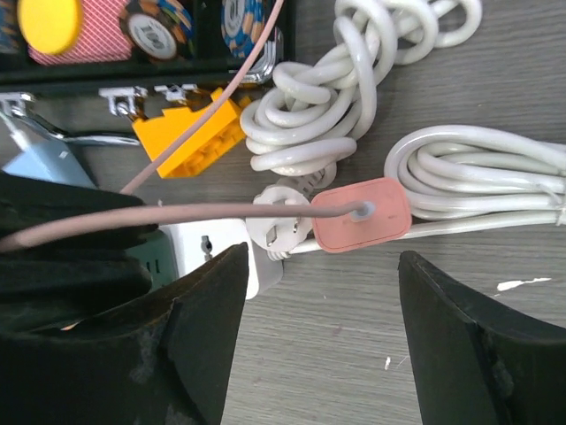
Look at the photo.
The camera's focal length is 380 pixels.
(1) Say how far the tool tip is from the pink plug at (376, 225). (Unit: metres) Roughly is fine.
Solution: About 0.03 meters straight-line.
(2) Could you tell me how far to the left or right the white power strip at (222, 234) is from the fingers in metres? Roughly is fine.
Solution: My estimate is 0.06 meters to the left.
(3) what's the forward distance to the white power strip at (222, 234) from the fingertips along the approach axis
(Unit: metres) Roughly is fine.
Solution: That'd be 0.05 meters.
